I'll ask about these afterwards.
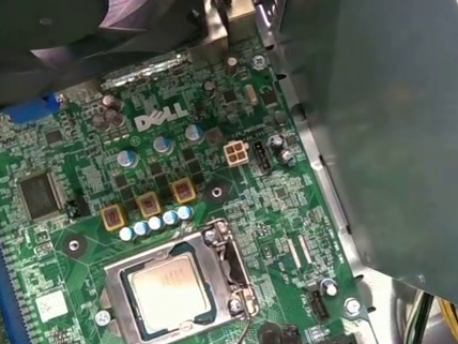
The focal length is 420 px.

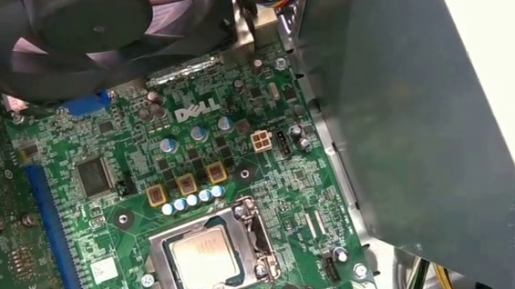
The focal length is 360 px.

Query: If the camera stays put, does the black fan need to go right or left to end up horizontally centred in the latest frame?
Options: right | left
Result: right
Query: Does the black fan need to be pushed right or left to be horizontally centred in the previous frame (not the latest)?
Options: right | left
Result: right
